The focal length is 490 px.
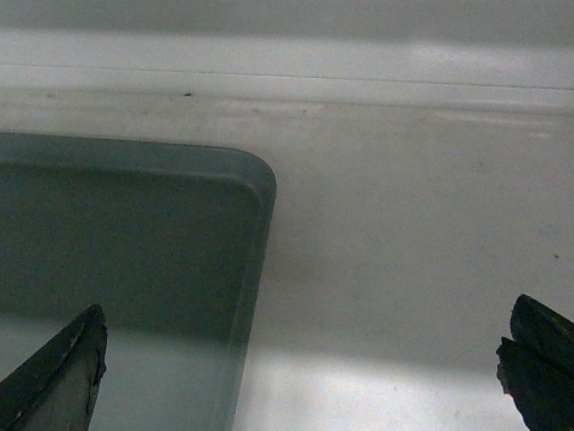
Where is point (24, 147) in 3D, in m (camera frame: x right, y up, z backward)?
(-0.167, 0.043, -0.299)

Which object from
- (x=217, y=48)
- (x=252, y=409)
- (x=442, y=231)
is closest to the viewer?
(x=252, y=409)

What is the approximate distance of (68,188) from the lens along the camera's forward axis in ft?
0.916

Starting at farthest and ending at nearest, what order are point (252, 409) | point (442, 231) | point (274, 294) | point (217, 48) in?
point (217, 48)
point (442, 231)
point (274, 294)
point (252, 409)

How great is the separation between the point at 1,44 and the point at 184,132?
0.164 meters

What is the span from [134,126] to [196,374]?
0.663ft

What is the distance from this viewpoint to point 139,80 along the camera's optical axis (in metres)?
0.356

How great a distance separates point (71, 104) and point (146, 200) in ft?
0.457

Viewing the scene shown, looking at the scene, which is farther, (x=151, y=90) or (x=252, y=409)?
(x=151, y=90)

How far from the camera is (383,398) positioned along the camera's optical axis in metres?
0.192

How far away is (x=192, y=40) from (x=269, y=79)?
0.196ft

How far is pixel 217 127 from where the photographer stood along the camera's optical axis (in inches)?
12.99

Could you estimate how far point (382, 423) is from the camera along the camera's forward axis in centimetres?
18.5

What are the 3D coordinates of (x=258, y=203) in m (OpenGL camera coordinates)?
(-0.016, 0.006, -0.264)

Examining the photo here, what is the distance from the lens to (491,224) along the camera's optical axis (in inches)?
10.35

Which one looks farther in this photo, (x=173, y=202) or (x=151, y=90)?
(x=151, y=90)

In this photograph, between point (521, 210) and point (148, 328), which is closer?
point (148, 328)

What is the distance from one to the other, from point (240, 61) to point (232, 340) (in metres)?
0.213

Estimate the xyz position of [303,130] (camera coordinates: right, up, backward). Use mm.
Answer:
(11, 57, -326)

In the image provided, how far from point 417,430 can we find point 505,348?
0.096 meters

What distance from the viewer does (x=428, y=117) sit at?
337 mm

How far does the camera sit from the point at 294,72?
1.121 ft

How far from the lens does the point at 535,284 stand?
23.4 centimetres
